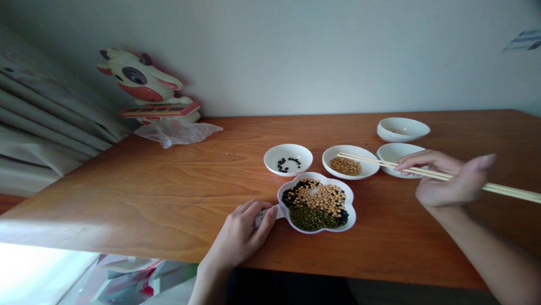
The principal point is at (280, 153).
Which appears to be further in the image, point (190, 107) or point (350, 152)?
point (190, 107)

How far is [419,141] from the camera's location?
0.459 m

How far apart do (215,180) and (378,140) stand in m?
0.511

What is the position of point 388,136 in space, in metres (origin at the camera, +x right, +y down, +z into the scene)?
(0.319, -0.065, 0.388)

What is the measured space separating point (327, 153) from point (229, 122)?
1.464 feet

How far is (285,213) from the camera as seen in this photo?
23.1cm

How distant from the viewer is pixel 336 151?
317 mm

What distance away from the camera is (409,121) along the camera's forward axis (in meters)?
0.387

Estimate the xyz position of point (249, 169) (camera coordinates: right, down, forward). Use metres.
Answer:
(-0.087, 0.060, 0.363)

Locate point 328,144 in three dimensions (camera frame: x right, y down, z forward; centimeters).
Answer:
(15.4, -3.7, 42.4)

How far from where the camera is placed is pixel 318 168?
0.354 metres

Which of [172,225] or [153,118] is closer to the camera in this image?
[172,225]

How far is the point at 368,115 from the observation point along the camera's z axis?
521mm

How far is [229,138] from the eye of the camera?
1.567 feet

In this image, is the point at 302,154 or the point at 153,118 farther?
the point at 153,118

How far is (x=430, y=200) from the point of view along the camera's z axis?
16.8 cm

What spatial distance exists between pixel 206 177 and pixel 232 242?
22.2 centimetres

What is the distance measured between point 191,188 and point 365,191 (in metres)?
0.418

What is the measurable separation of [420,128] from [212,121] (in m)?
0.736

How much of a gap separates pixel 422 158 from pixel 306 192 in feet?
0.669

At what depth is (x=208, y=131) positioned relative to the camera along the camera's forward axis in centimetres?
48.5
